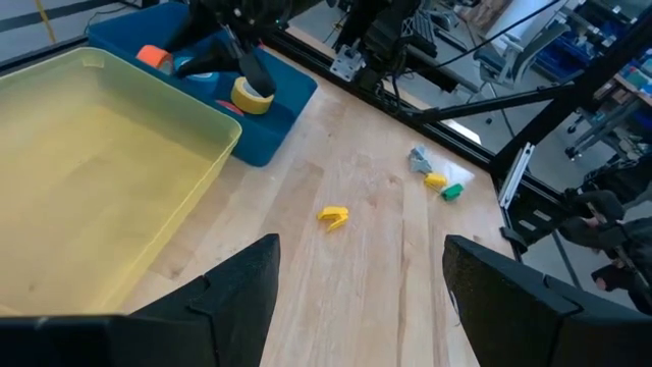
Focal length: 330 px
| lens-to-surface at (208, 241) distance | 338 millimeters |
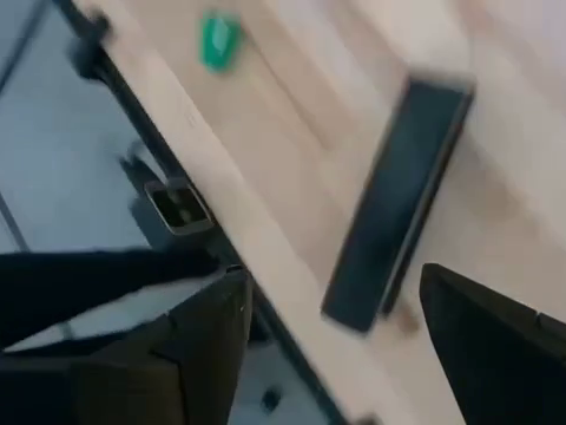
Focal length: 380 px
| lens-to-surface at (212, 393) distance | 73 millimeters |
